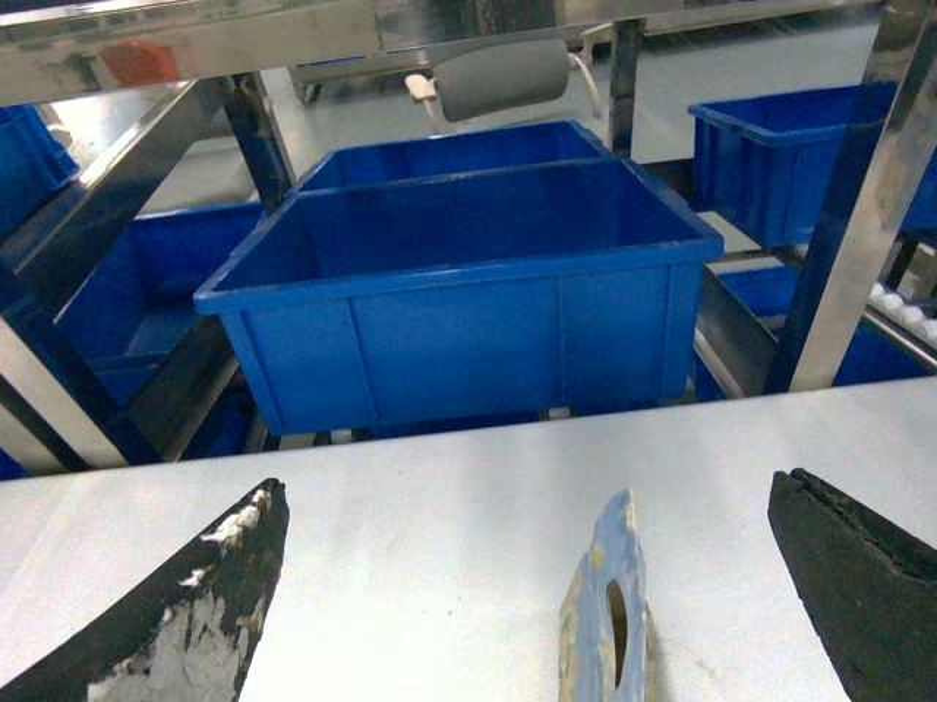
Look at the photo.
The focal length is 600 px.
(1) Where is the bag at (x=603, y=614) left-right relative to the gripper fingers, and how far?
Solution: The lateral offset of the bag at (x=603, y=614) from the gripper fingertips is 1.9 in to the right.
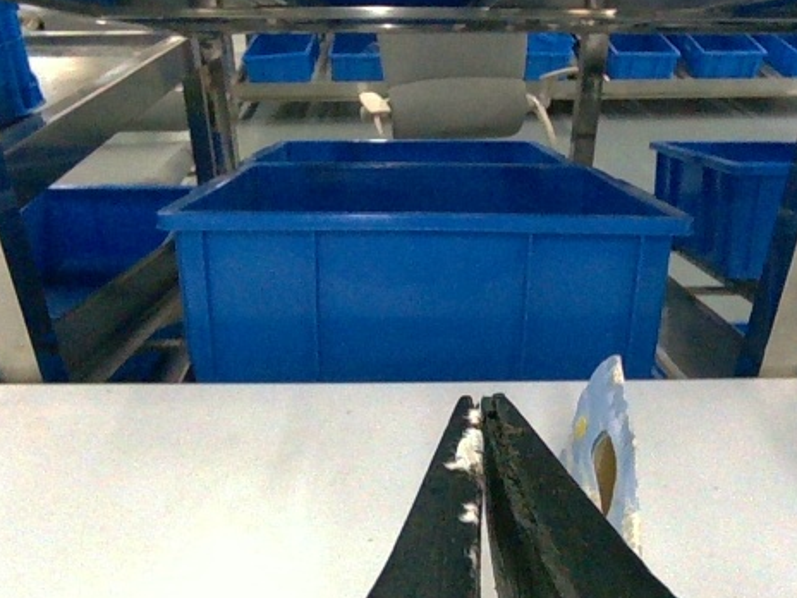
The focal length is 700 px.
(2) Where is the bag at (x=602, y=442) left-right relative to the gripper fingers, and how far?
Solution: The lateral offset of the bag at (x=602, y=442) from the gripper fingertips is 3.0 in to the right.
